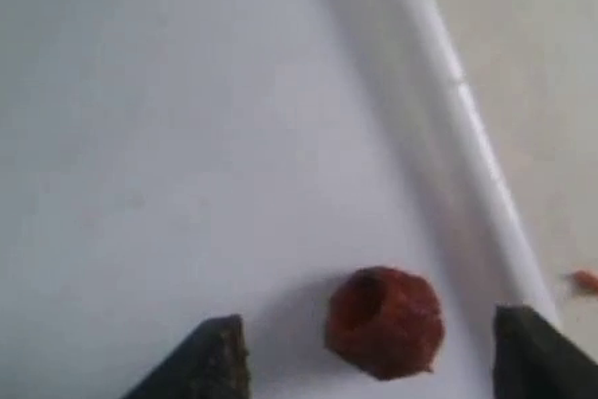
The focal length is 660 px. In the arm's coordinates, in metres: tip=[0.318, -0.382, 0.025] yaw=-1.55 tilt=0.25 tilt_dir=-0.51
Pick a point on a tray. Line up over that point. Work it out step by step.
Tray: at (135, 93)
Going straight down, the gripper lands at: (355, 321)
Offset right in the picture ≈ -0.047 m
Offset up in the picture ≈ 0.048 m
Picture right, in the arm's axes = (cos(yaw), sin(yaw)) = (cos(-1.55), sin(-1.55)) = (0.021, -1.000)
Picture up, in the arm's axes = (-sin(yaw), cos(yaw)) = (1.000, 0.021)
Move = offset right · picture right + offset up · picture up = -0.047 · (0.021, -1.000) + 0.048 · (1.000, 0.021) = (0.047, 0.048) m
Target = tip + move = (0.318, -0.382) + (0.047, 0.048) = (0.365, -0.334) m
Distance to move = √(0.047² + 0.048²) = 0.067 m
Lined up already (within 0.02 m)? 0.067 ≥ 0.02, so no
